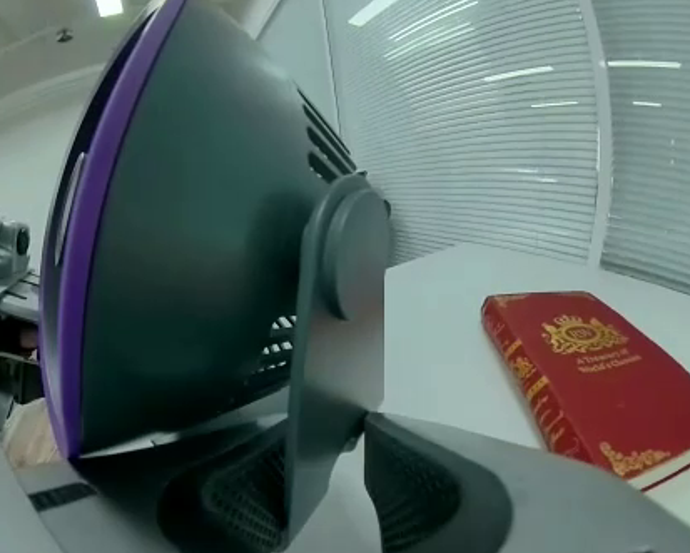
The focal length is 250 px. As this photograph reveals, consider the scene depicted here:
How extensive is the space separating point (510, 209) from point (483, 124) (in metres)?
0.272

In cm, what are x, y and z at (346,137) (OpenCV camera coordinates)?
(1.2, -70.2, 119.9)

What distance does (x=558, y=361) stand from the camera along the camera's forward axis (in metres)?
0.195

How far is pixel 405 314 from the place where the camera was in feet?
1.342

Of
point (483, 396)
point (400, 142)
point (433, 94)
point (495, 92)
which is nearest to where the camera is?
point (483, 396)

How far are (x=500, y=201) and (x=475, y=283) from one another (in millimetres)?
378

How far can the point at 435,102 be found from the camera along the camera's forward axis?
0.766 metres

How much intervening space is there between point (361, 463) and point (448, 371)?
0.149 meters

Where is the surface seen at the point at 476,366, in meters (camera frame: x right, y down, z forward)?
(0.158, 0.106, 0.273)

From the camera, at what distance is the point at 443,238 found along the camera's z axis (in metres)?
0.911

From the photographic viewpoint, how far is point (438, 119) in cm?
78.2

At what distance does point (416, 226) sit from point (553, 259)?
1.741 feet

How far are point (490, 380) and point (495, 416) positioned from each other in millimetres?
53

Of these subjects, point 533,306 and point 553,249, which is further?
point 553,249

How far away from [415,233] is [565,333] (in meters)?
0.828

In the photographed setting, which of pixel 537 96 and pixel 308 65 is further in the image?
pixel 308 65

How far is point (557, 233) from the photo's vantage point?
57.8cm

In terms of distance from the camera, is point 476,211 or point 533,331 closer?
point 533,331

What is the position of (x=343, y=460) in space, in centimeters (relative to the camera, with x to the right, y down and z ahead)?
(0.0, 15.6, 18.4)

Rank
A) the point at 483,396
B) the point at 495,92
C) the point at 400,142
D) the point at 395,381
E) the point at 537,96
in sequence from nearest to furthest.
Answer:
the point at 483,396, the point at 395,381, the point at 537,96, the point at 495,92, the point at 400,142

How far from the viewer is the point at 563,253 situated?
57.2 centimetres

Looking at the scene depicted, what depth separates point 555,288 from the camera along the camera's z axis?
16.80 inches

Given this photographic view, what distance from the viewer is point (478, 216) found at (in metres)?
0.772
